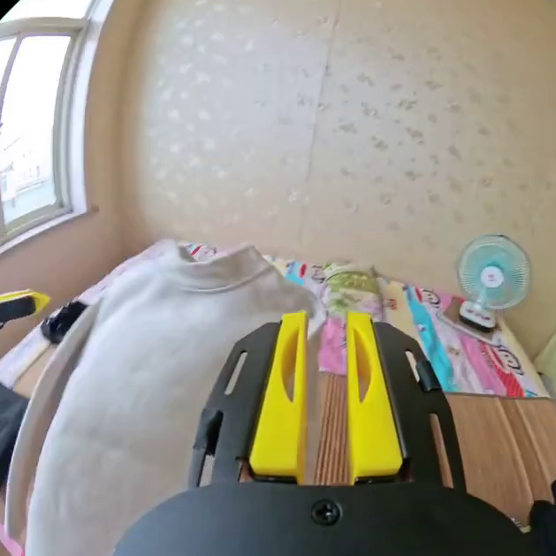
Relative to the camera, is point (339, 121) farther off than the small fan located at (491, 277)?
Yes.

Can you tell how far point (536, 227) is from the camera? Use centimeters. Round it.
99 centimeters.

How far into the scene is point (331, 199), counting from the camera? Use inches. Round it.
That's 54 inches.

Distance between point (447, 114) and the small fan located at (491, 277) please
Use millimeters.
903 millimeters

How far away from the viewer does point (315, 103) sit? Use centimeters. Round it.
Maybe 119 centimeters.

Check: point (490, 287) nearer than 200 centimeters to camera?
Yes.

